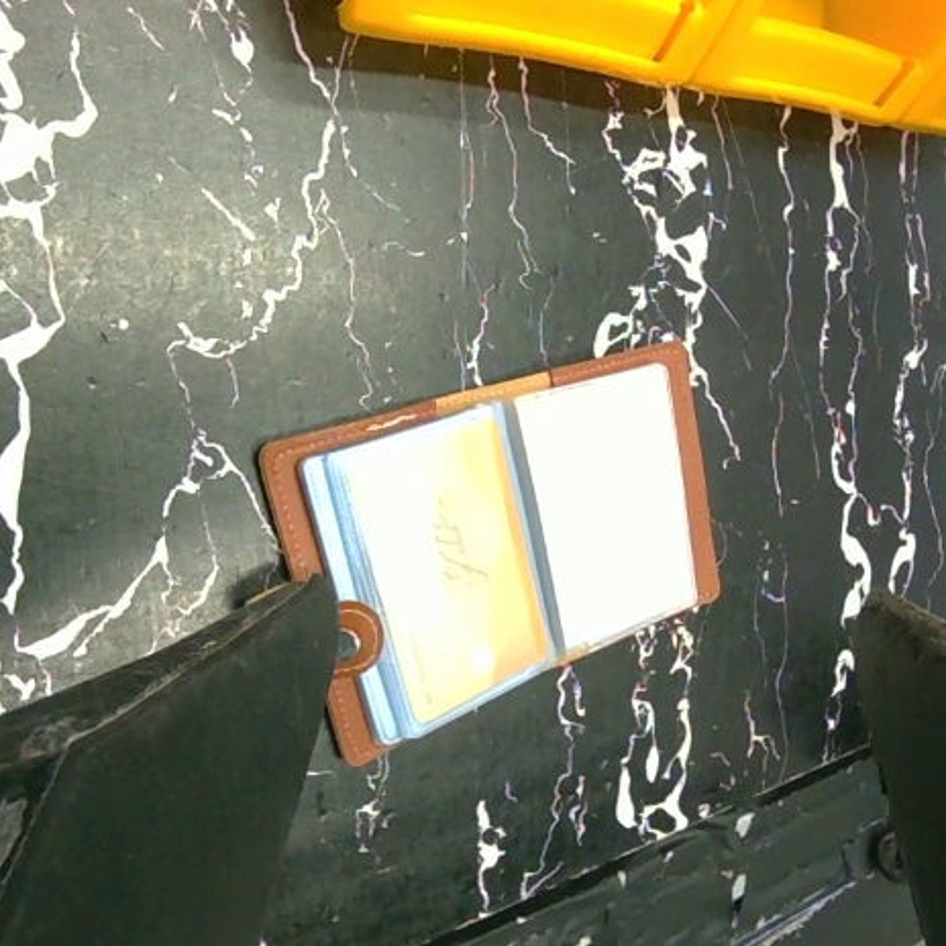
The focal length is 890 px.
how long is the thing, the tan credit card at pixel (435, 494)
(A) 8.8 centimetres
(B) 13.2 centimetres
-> A
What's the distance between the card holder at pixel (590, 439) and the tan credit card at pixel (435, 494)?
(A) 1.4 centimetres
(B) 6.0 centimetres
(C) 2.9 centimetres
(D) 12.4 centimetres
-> B
